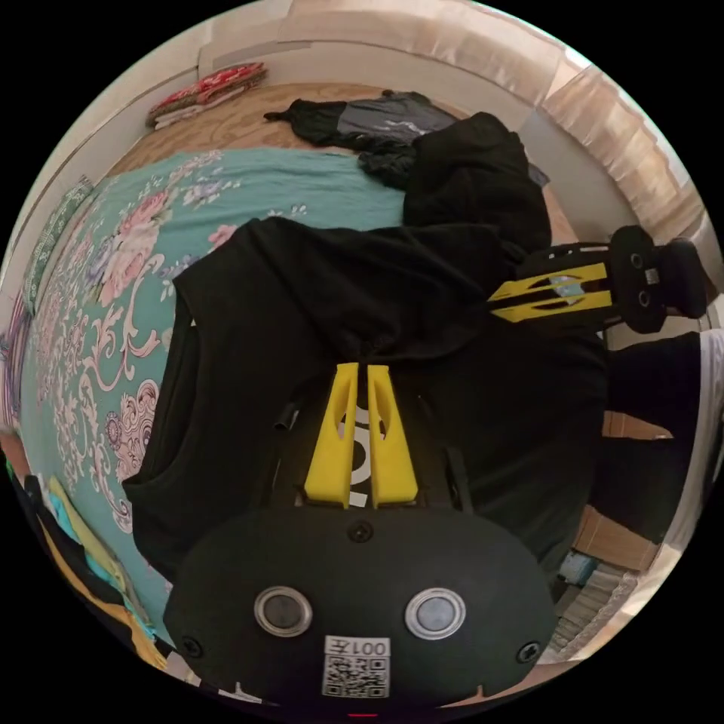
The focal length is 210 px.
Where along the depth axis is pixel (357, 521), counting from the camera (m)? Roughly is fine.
That's 0.05 m.
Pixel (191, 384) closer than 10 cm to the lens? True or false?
false
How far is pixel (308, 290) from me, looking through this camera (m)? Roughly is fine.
About 0.20 m from the camera.
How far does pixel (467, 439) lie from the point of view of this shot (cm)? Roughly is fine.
Somewhere near 19 cm.
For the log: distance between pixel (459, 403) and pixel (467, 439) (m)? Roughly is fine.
Straight line: 0.04 m.
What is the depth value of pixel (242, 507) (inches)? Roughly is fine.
Somewhere near 6 in.
